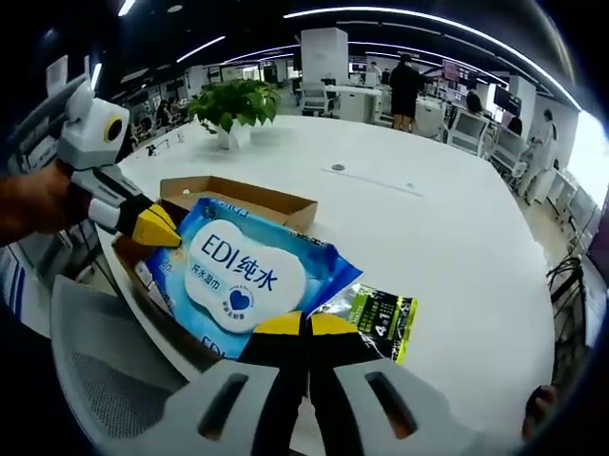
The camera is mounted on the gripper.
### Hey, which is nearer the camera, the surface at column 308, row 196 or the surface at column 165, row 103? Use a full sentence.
In the comparison between the surface at column 308, row 196 and the surface at column 165, row 103, the closer to the camera is the surface at column 308, row 196.

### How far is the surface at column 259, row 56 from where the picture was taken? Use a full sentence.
The camera is separated from the surface at column 259, row 56 by 177.6 inches.

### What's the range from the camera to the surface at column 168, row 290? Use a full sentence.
The camera's distance to the surface at column 168, row 290 comes out to 5.5 inches.

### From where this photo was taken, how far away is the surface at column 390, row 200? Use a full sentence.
The estimated depth of the surface at column 390, row 200 from the camera is 17.3 inches.

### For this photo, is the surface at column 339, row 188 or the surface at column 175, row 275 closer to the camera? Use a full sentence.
Looking at the surface at column 339, row 188 and the surface at column 175, row 275, what sits nearer the lens is the surface at column 175, row 275.

